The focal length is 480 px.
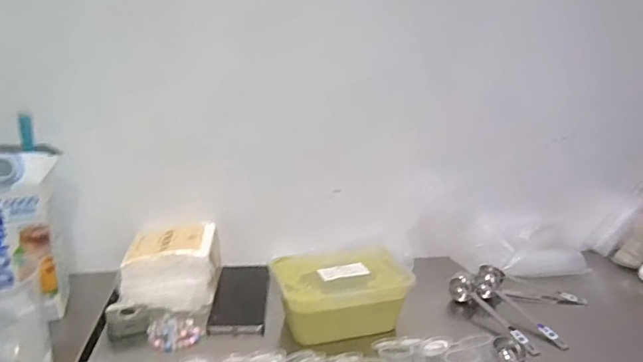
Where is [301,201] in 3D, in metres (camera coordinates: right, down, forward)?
(-0.033, 0.034, 0.813)

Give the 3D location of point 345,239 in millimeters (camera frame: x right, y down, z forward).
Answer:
(39, 98, 804)

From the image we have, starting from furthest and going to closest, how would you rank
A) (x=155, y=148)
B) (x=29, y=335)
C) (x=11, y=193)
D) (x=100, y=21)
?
(x=155, y=148) > (x=100, y=21) > (x=11, y=193) > (x=29, y=335)

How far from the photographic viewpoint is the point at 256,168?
2.660 ft

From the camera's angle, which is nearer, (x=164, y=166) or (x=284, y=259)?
(x=284, y=259)

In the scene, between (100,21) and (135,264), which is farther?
(100,21)

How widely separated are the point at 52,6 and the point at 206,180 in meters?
0.340

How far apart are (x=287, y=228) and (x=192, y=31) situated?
1.145 feet

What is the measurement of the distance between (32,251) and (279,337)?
33.2 centimetres

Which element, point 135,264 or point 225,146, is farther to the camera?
point 225,146

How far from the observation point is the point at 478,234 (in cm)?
79.5

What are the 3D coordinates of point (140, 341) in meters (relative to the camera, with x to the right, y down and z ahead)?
(-0.230, 0.204, 0.615)

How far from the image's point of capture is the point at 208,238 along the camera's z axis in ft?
2.310

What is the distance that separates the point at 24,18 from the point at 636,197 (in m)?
1.028

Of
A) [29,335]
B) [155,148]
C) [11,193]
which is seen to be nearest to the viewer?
[29,335]

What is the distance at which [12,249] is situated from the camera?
0.596 metres

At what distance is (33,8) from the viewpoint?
0.697 meters

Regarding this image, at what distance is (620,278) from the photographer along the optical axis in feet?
2.643

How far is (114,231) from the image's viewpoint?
80.9 centimetres

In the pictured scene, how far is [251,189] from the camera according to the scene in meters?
0.810

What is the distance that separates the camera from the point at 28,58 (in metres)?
0.719

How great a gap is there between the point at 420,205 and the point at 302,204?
0.201m

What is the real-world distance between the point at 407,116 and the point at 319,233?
24.4cm
